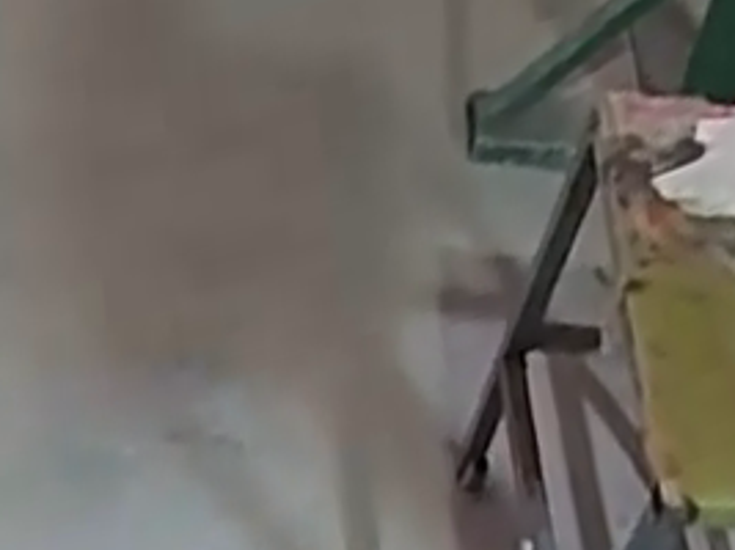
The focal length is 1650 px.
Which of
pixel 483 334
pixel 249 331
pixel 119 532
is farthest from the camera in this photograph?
pixel 249 331

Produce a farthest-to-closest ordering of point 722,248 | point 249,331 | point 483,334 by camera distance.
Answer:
point 249,331 → point 483,334 → point 722,248

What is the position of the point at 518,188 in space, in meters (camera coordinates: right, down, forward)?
(0.165, -0.095, 1.832)

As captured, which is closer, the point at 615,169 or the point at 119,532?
the point at 615,169

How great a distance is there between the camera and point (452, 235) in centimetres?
184.7

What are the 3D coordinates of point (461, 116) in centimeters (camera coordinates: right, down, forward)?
(10.2, -17.5, 184.2)

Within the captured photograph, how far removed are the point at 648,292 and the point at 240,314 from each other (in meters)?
0.86

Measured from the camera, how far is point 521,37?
5.978 feet

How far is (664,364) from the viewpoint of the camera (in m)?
1.08

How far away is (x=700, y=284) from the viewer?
112.7 centimetres

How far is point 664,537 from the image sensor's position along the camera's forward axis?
3.393ft

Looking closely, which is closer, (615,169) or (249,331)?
(615,169)

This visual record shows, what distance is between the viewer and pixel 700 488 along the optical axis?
3.355 feet

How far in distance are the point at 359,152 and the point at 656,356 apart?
2.754 ft

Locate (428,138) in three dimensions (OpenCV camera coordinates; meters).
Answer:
(0.067, -0.153, 1.862)

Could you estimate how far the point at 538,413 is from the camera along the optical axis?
56.97 inches

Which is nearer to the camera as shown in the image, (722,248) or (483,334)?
(722,248)

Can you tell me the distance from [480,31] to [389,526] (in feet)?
1.92

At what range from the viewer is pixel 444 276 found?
181.6 centimetres

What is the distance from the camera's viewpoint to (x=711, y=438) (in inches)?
41.05

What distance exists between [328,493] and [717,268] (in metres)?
0.54

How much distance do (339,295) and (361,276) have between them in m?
0.03

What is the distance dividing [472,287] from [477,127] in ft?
0.60
